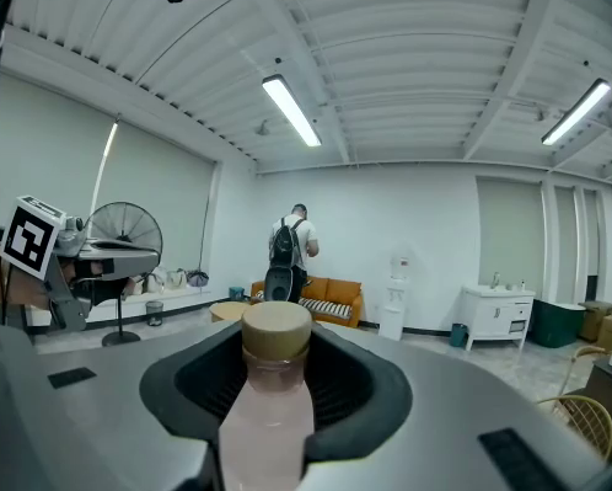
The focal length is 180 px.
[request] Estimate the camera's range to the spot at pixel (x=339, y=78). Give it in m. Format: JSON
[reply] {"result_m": 1.49}
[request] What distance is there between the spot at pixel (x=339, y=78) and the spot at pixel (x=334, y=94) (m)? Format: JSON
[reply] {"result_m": 0.24}
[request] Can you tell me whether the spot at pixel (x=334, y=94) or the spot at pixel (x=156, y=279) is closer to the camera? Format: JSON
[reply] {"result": "spot at pixel (x=334, y=94)"}
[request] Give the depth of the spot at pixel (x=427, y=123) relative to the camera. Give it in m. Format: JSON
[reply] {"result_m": 2.02}
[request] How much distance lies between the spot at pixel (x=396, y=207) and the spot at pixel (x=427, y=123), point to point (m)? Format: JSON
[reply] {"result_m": 1.31}
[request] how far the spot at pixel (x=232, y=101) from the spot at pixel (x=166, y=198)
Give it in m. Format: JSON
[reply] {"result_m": 1.69}
